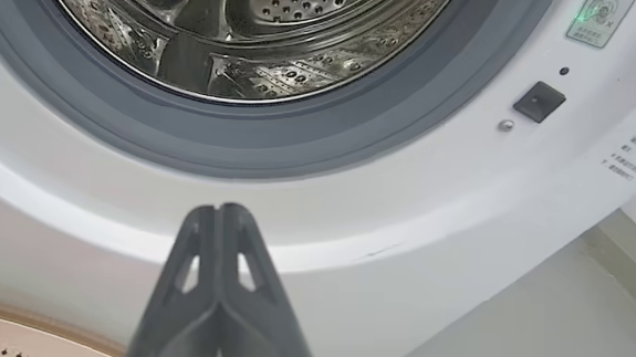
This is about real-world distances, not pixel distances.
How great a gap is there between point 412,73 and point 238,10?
47.0cm

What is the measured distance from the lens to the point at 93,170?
0.37 meters

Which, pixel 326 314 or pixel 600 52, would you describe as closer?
pixel 600 52

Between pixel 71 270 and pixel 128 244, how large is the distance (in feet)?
0.19

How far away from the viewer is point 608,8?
1.040 feet

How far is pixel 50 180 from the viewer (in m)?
0.38

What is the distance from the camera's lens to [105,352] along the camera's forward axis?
0.43 metres

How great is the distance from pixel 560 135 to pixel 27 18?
1.117 ft

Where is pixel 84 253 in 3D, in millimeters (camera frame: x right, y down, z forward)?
(-179, 58, 396)

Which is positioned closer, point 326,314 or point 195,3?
point 326,314

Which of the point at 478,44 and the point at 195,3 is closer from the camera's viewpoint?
the point at 478,44

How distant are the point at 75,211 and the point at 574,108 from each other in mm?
347

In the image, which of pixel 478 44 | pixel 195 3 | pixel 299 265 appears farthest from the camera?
pixel 195 3

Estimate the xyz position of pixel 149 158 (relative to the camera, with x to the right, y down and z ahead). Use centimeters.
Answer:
(-11.6, -1.4, 36.6)

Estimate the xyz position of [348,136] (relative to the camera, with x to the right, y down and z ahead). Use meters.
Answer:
(0.020, -0.028, 0.366)

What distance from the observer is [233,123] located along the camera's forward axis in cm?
39.1

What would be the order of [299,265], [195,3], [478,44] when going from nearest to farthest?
[478,44] < [299,265] < [195,3]

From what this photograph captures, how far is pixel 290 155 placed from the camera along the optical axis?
14.63 inches

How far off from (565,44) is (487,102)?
52 millimetres

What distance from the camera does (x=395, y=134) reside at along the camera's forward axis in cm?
36.5

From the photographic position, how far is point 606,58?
33.6 centimetres

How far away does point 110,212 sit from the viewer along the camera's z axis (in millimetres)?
396

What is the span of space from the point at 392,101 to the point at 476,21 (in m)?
0.07
